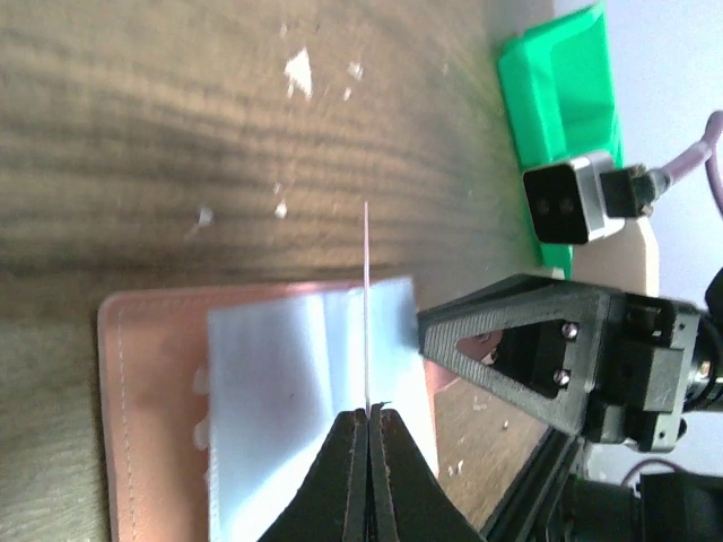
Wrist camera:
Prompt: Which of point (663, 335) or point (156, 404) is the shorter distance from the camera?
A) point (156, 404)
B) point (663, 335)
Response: A)

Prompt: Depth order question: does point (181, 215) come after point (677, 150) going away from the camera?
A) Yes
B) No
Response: B)

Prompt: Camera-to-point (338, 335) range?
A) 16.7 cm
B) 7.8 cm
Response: A)

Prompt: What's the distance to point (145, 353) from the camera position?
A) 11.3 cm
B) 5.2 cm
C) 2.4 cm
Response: A)

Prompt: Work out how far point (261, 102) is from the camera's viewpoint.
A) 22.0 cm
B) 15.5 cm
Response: B)

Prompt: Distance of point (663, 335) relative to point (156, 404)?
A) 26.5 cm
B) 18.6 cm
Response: B)

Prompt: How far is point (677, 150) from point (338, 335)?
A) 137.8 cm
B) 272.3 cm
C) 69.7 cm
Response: C)

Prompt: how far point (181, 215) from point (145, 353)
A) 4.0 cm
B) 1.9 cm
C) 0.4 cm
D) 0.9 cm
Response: A)

